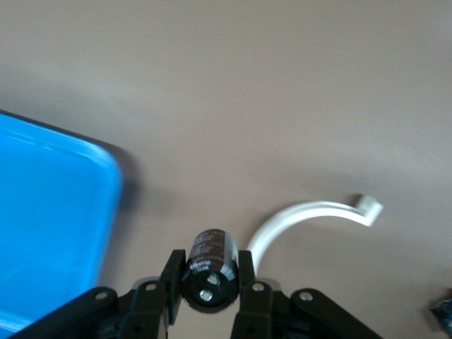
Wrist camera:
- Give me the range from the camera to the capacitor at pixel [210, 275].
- 12.9 cm from the camera.
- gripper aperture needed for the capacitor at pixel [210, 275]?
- I'd put it at 2.6 cm.
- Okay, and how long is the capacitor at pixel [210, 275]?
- Estimated 4.5 cm.
